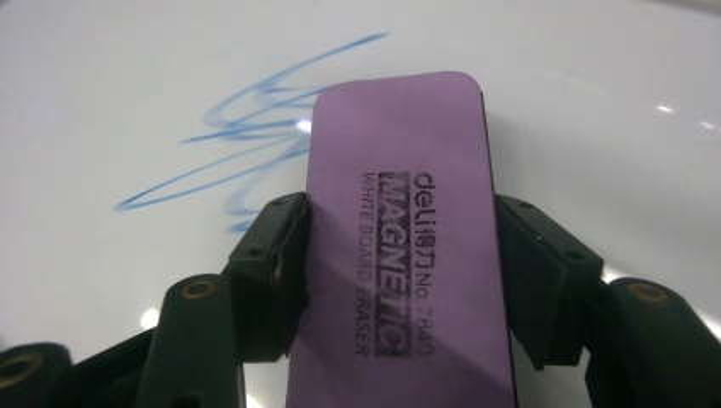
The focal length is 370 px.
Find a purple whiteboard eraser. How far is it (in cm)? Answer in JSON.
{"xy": [402, 344], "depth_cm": 7.6}
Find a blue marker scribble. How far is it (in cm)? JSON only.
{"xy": [266, 128], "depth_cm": 14.9}
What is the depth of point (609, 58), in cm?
13.5
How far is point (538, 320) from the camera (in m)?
0.071
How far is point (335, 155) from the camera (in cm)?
9.5
